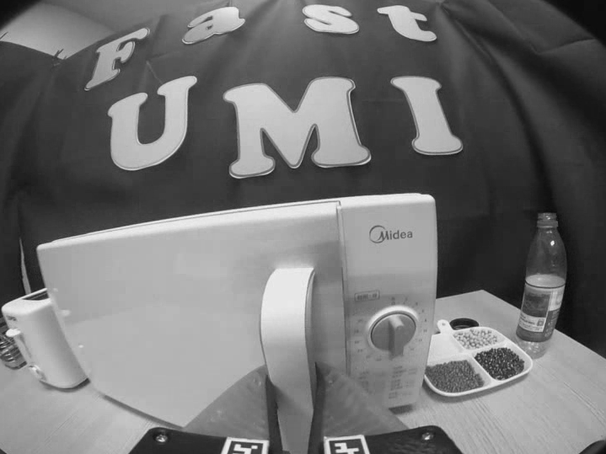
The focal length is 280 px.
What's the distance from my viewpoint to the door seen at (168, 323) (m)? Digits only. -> 0.150
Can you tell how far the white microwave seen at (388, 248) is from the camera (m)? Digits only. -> 0.176
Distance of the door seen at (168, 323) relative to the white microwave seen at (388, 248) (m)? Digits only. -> 0.153
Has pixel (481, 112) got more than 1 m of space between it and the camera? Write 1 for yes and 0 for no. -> 0
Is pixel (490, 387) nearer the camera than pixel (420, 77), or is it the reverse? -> pixel (490, 387)
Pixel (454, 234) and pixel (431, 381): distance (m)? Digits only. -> 0.485
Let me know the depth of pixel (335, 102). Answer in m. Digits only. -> 0.643
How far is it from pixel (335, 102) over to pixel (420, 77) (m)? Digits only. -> 0.299
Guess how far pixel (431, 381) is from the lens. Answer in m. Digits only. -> 0.233
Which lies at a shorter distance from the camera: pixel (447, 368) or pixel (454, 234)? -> pixel (447, 368)
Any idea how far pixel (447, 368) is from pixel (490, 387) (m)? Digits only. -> 0.067
